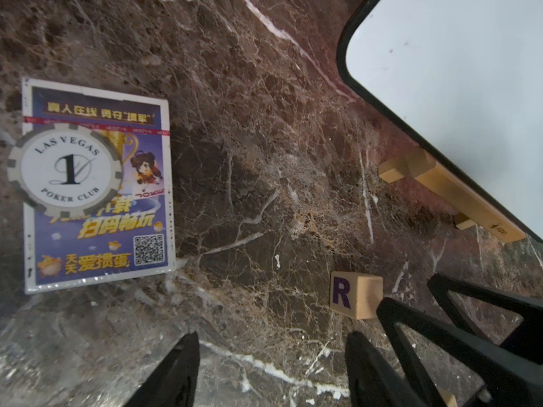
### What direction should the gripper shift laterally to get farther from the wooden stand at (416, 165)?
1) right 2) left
2

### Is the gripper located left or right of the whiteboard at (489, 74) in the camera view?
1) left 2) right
1

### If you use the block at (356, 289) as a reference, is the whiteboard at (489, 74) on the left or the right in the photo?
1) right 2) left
1

